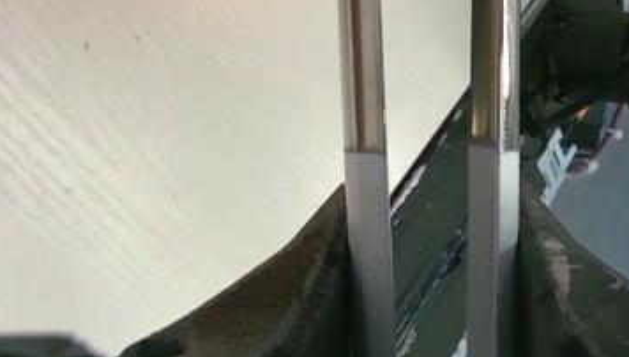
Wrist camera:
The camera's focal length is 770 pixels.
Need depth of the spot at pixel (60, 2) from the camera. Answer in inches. The spot at pixel (60, 2) sits 11.5 in from the camera.
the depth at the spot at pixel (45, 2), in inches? From the viewpoint of this photo, the spot at pixel (45, 2) is 11.3 in away.
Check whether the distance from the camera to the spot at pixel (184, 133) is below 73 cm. Yes.
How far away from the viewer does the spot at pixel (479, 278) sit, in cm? The camera is separated from the spot at pixel (479, 278) by 11.0 cm.
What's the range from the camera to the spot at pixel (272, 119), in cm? The z-distance from the camera to the spot at pixel (272, 119) is 36.6 cm.
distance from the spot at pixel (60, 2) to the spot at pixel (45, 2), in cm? As the crow flies, the spot at pixel (60, 2) to the spot at pixel (45, 2) is 0.6 cm.
